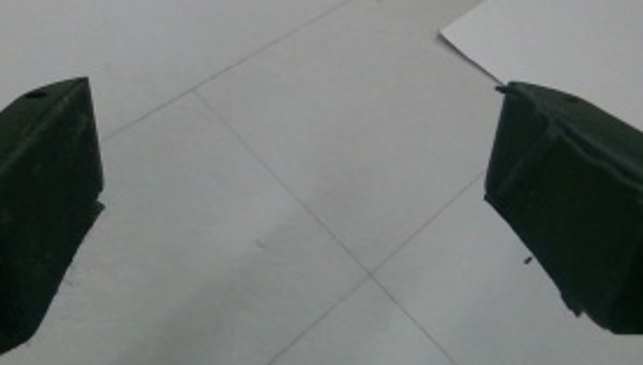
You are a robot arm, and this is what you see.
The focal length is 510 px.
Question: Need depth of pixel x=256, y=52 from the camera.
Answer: 199 mm.

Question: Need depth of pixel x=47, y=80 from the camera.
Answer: 178 mm.

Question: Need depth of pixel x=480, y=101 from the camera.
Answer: 203 mm.

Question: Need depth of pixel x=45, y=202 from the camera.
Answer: 77 mm.

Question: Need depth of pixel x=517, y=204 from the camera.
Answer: 98 mm.

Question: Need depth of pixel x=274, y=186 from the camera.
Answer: 170 mm.

